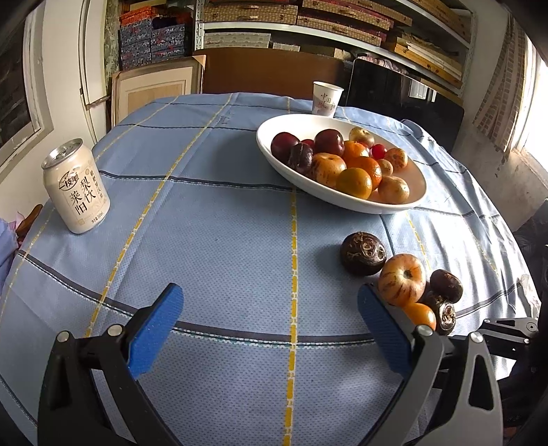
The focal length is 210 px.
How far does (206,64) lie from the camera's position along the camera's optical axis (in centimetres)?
96.6

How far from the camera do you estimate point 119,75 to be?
2.831ft

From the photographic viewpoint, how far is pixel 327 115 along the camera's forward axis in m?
0.453

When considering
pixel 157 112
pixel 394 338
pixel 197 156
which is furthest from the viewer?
pixel 157 112

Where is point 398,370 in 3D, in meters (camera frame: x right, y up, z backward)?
(0.049, -0.057, -0.058)

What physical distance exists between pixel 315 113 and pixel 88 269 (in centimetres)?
52.0

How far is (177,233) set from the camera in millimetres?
188

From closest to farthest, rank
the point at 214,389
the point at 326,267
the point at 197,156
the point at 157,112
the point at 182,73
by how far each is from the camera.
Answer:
the point at 214,389
the point at 326,267
the point at 197,156
the point at 157,112
the point at 182,73

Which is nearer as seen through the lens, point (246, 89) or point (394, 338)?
point (394, 338)

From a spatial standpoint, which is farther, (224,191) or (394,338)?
(224,191)

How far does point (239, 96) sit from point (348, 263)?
1.732ft

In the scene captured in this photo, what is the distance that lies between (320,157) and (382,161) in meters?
0.121

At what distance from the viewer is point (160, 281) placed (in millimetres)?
152

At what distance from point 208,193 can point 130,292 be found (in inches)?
5.27

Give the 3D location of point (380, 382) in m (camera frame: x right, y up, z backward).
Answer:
(0.080, -0.117, -0.111)

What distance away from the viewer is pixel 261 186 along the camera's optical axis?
0.807 ft

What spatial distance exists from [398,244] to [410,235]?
3.3 centimetres

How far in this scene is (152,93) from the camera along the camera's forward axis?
971mm

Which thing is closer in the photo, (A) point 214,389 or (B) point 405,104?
(A) point 214,389

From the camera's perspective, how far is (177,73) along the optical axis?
3.068ft

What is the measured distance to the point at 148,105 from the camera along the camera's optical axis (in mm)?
437

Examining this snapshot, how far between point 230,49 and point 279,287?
132.8 cm

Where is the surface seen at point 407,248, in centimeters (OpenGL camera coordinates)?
(15.1, -2.8, -20.6)
